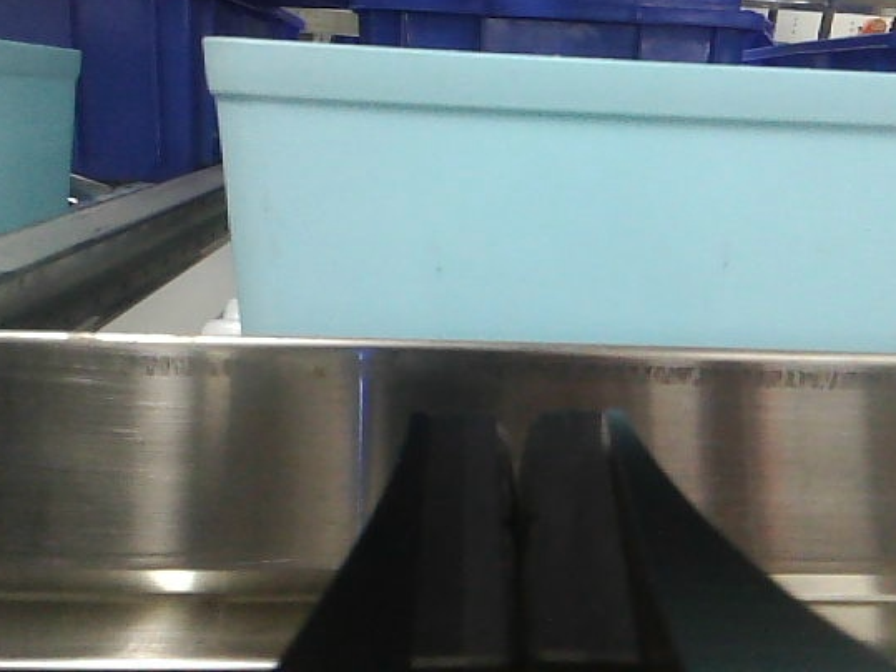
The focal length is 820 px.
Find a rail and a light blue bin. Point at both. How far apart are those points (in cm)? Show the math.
Rail: at (182, 456), depth ≈ 24.1 cm
Light blue bin: at (629, 215), depth ≈ 25.9 cm
Offset across the image ≈ 15.1 cm
Depth offset = 25.9 − 24.1 = 1.8 cm
Straight-line distance = √(offset across the image² + depth offset²) = √(15.1² + 1.8²) = 15.2 cm
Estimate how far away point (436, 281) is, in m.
0.265
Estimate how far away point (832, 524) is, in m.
0.265
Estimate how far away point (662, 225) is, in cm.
26.0
